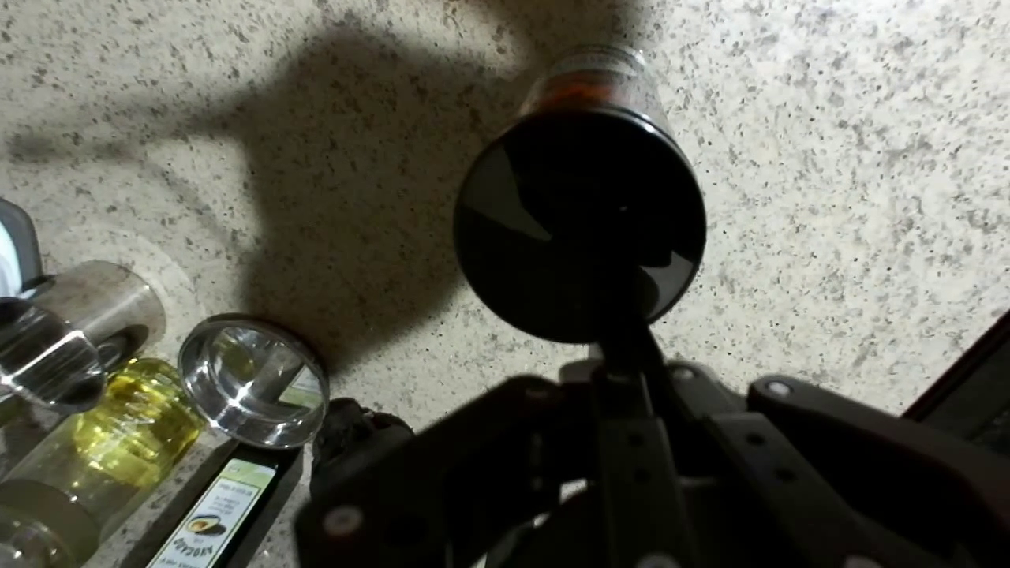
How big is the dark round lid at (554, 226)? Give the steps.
Real size ≈ 7.5 cm
Opposite edges: (454, 226), (705, 226)
Apparent size = 705 − 454 = 251 px
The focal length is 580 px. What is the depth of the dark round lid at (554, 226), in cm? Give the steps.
Depth = focal length × real size ÷ apparent size = 580 × 7.5 ÷ 251 = 17.3 cm
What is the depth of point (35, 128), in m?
0.430
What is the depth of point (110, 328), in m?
0.449
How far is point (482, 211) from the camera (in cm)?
17.6
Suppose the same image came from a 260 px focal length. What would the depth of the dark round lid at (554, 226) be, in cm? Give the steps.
Depth = focal length × real size ÷ apparent size = 260 × 7.5 ÷ 251 = 7.8 cm
